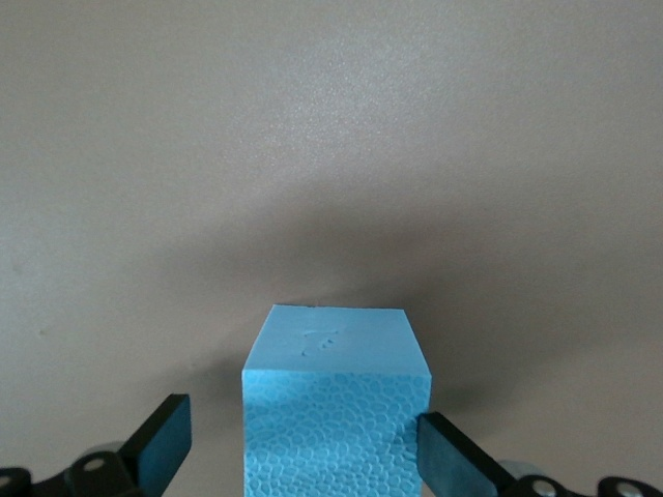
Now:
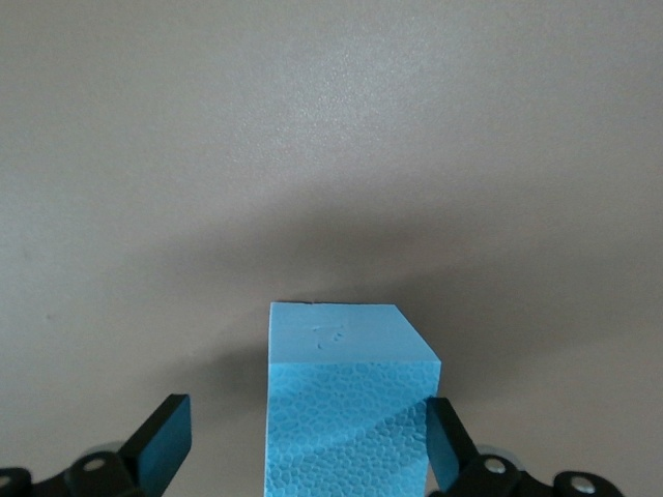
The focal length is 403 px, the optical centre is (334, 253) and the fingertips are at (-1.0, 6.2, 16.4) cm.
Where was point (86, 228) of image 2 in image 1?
[76, 238]
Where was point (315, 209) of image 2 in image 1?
[314, 210]
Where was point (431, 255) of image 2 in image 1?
[440, 254]
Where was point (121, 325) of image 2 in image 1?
[116, 338]
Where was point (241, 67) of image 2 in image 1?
[231, 62]
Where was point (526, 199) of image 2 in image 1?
[542, 190]
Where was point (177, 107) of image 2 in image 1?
[165, 107]
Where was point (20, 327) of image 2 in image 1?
[13, 344]
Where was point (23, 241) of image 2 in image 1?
[12, 254]
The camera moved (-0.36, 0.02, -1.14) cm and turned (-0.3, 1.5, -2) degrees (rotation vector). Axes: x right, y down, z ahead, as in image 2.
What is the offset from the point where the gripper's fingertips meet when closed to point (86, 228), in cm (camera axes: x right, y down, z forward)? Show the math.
Same point in image 1: (76, 238)
Lens distortion: small
Without the rotation = (76, 238) rotated by (0.3, -1.5, 2) degrees = (62, 226)
Shift in x = 62 − 86 = -24 px
Pixels from centre = 62 − 334 = -272 px
Depth = (focal length × move right − pixels from centre × move ahead) / shift = (403 × (-0.36) − (-272) × (-1.14)) / (-24) = (-145.08 − 310.08) / (-24) = -455.16 / (-24) = 19.0 cm
Right of the camera = (x − centre x) × depth / focal length = (86 − 334) × 19.0 / 403 = -11.7 cm
Down from the camera = (y − centre y) × depth / focal length = (228 − 253) × 19.0 / 403 = -1.2 cm
From the fingertips = (right, down, depth) − fingertips = (-11.7, -1.2, 19.0) − (-1.0, 6.2, 16.4) = (-10.7, -7.4, 2.6) cm
Would the fingertips close on that exact spot? no
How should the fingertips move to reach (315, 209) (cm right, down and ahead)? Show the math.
Same point in image 1: (314, 210)
Lens distortion: small
Without the rotation = (314, 210) rotated by (0.3, -1.5, 2) degrees = (305, 207)
Shift in x = 305 − 315 = -10 px
Pixels from centre = 305 − 334 = -29 px
Depth = (focal length × move right − pixels from centre × move ahead) / shift = (403 × (-0.36) − (-29) × (-1.14)) / (-10) = (-145.08 − 33.06) / (-10) = -178.14 / (-10) = 17.8 cm
Right of the camera = (x − centre x) × depth / focal length = (315 − 334) × 17.8 / 403 = -0.8 cm
Down from the camera = (y − centre y) × depth / focal length = (209 − 253) × 17.8 / 403 = -1.9 cm
From the fingertips = (right, down, depth) − fingertips = (-0.8, -1.9, 17.8) − (-1.0, 6.2, 16.4) = (0.2, -8.1, 1.4) cm
Would the fingertips close on that exact spot? no
